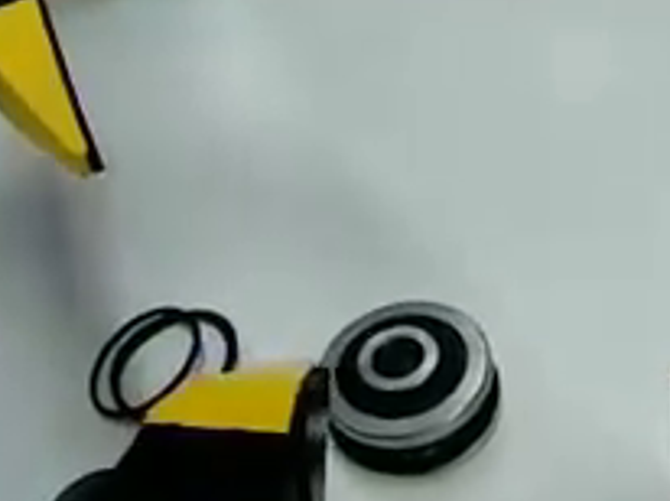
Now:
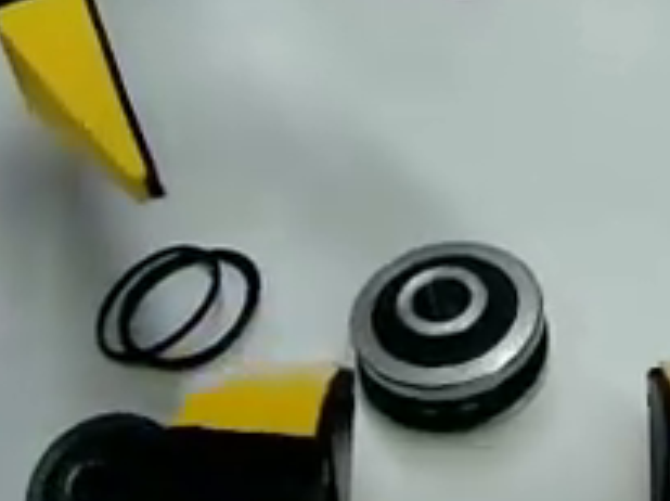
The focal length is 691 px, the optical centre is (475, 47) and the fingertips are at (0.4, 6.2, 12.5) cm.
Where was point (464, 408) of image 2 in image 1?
[422, 454]
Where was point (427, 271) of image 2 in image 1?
[386, 330]
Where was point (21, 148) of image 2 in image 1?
[9, 199]
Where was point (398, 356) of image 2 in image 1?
[360, 409]
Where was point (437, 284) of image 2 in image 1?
[394, 343]
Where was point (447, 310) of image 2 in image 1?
[403, 367]
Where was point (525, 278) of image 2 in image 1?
[475, 335]
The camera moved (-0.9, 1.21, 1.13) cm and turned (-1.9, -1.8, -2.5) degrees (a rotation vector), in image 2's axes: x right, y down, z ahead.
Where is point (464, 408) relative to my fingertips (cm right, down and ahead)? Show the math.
Match in image 1: (422, 454)
Lens distortion: too large to triangulate
Depth by eye ≈ 12.7 cm
Right of the camera ≈ -0.2 cm
Down from the camera ≈ 7.4 cm
From the fingertips = (right, down, depth) - fingertips = (-0.2, 7.4, 12.7) - (0.4, 6.2, 12.5) = (-0.6, 1.2, 0.2) cm
Would closing now pinch that exact spot? maybe
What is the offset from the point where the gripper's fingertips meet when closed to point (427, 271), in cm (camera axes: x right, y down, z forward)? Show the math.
Match in image 1: (386, 330)
Lens distortion: too large to triangulate
Depth by eye ≈ 14.8 cm
Right of the camera ≈ -1.1 cm
Down from the camera ≈ 5.0 cm
From the fingertips = (right, down, depth) - fingertips = (-1.1, 5.0, 14.8) - (0.4, 6.2, 12.5) = (-1.5, -1.2, 2.3) cm
Would closing now pinch that exact spot? no
